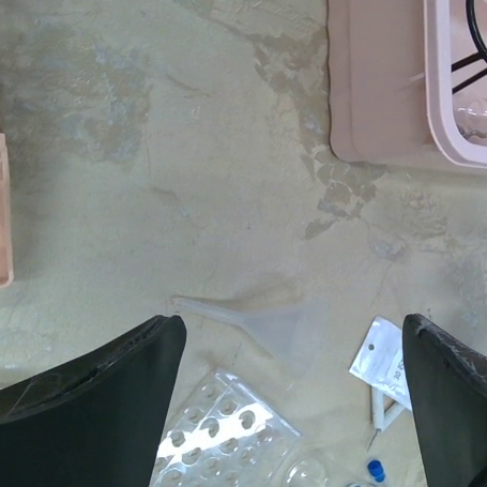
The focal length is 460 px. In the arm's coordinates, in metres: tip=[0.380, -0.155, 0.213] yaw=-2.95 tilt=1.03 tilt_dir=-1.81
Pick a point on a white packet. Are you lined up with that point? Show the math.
White packet: at (378, 366)
Going straight down, the gripper lands at: (133, 299)
Gap right in the picture ~ 0.218 m
Gap up in the picture ~ -0.067 m
Picture right, in the arm's axes = (cos(yaw), sin(yaw)) = (cos(-2.95), sin(-2.95)) = (-0.982, -0.190)
Picture up, in the arm's axes = (-sin(yaw), cos(yaw)) = (0.190, -0.982)
Move = gap right * picture right + gap up * picture up = 0.218 * (-0.982, -0.190) + (-0.067) * (0.190, -0.982) = (-0.227, 0.024) m
New position = tip + move = (0.380, -0.155) + (-0.227, 0.024) = (0.153, -0.131) m
Length of the move = sqrt((-0.227)**2 + 0.024**2) = 0.228 m
Lined up (within 0.02 m)? 0.228 >= 0.02, so no
